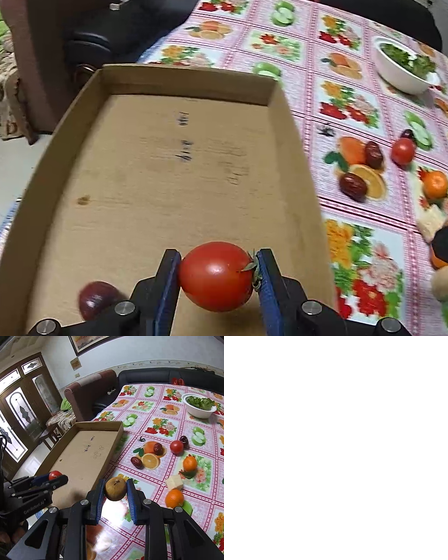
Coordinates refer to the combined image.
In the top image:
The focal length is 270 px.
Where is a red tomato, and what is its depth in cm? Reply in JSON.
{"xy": [216, 275], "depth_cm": 10.1}
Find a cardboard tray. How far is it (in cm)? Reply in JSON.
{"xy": [287, 144], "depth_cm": 23.9}
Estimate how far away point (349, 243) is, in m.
0.20
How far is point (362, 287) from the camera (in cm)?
18.0
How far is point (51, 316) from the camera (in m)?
0.14
